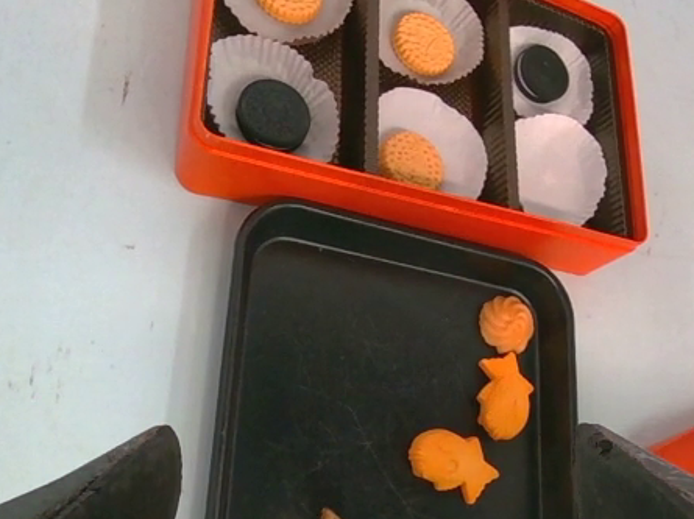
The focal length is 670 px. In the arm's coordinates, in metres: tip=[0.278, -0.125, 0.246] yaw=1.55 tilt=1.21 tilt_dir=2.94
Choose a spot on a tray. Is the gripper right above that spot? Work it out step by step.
Tray: pixel (353, 349)
Where the gripper would land: (186, 512)
Offset right in the picture ≈ 0.094 m
Offset up in the picture ≈ 0.101 m
Picture right, in the arm's axes = (cos(yaw), sin(yaw)) = (cos(1.55), sin(1.55)) = (0.021, 1.000)
Picture up, in the arm's axes = (-sin(yaw), cos(yaw)) = (-1.000, 0.021)
Move = offset right × picture right + offset up × picture up = 0.094 × (0.021, 1.000) + 0.101 × (-1.000, 0.021) = (-0.099, 0.096) m
New position = tip + move = (0.278, -0.125) + (-0.099, 0.096) = (0.179, -0.029) m
Distance to move = √((-0.099)² + 0.096²) = 0.138 m
Lined up (within 0.02 m)? 0.138 ≥ 0.02, so no
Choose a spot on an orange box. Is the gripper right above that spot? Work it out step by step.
Orange box: pixel (234, 170)
Where the gripper would land: (186, 512)
Offset right in the picture ≈ 0.005 m
Offset up in the picture ≈ 0.181 m
Picture right, in the arm's axes = (cos(yaw), sin(yaw)) = (cos(1.55), sin(1.55)) = (0.021, 1.000)
Picture up, in the arm's axes = (-sin(yaw), cos(yaw)) = (-1.000, 0.021)
Move = offset right × picture right + offset up × picture up = 0.005 × (0.021, 1.000) + 0.181 × (-1.000, 0.021) = (-0.181, 0.009) m
New position = tip + move = (0.278, -0.125) + (-0.181, 0.009) = (0.097, -0.116) m
Distance to move = √((-0.181)² + 0.009²) = 0.181 m
Lined up (within 0.02 m)? 0.181 ≥ 0.02, so no
